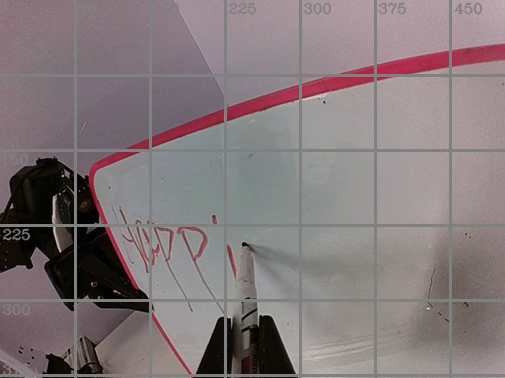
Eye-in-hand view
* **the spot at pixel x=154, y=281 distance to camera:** 200 mm.
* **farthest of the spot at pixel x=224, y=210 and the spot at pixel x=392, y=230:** The spot at pixel x=224, y=210.
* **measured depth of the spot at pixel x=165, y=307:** 208 mm.
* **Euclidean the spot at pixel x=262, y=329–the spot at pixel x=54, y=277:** 238 mm.
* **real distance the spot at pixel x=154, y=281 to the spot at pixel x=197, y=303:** 43 mm.
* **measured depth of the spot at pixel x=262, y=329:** 80 mm.
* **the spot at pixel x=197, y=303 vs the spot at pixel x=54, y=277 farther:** The spot at pixel x=54, y=277.
